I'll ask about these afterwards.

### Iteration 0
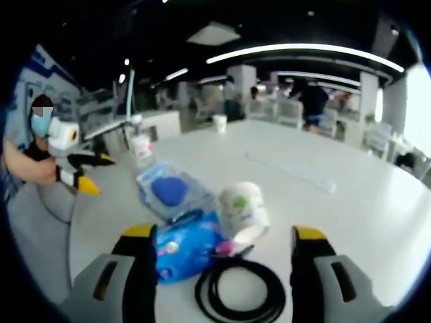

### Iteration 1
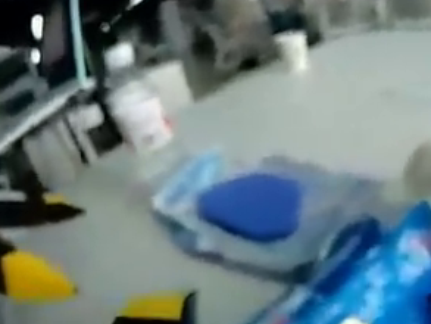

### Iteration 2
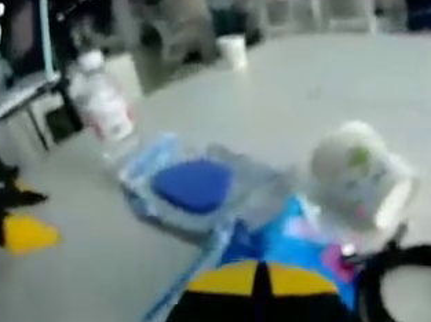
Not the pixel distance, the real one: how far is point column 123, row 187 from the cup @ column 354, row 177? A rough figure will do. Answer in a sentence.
Between point column 123, row 187 and the cup @ column 354, row 177, the distance is 0.3 meters.
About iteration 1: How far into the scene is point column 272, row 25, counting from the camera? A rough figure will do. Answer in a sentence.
The range from the camera to point column 272, row 25 is 3.4 meters.
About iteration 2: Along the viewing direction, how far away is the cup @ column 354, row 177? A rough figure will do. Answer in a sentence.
Along the camera's viewing axis, the cup @ column 354, row 177 is 0.2 meters out.
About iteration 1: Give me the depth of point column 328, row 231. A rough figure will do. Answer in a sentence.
The camera is separated from point column 328, row 231 by 0.2 meters.
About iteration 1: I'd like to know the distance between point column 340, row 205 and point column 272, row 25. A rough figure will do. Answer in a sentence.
Taking depth into account, point column 340, row 205 and point column 272, row 25 are 3.6 meters apart.
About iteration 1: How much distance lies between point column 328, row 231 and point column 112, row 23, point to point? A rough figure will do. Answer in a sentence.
Between point column 328, row 231 and point column 112, row 23, the distance is 5.0 meters.
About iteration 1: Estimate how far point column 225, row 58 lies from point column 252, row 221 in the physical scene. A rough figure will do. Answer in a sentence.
The vector from point column 252, row 221 to point column 225, row 58 has a length of 3.8 meters.
